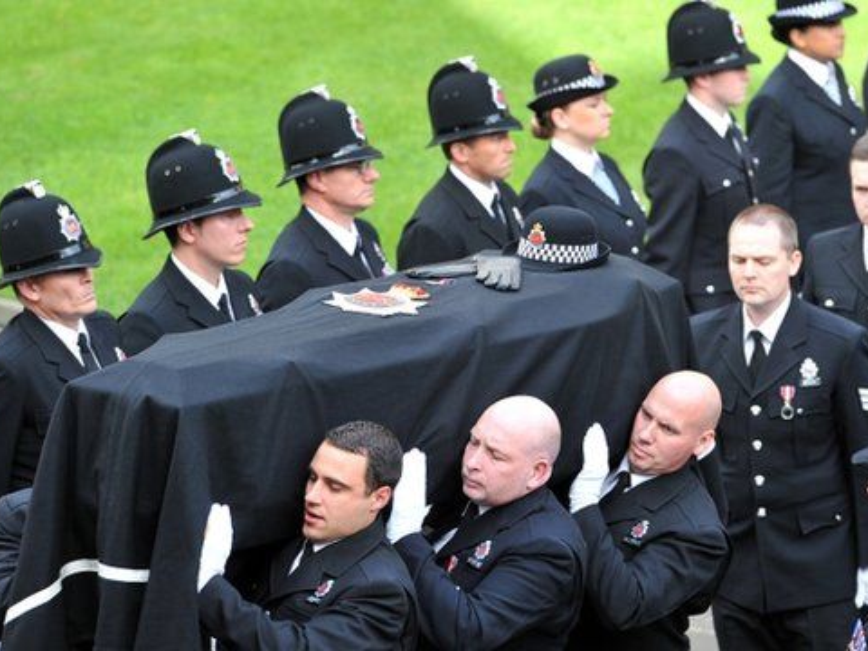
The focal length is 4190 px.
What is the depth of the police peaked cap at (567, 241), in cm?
1328.1
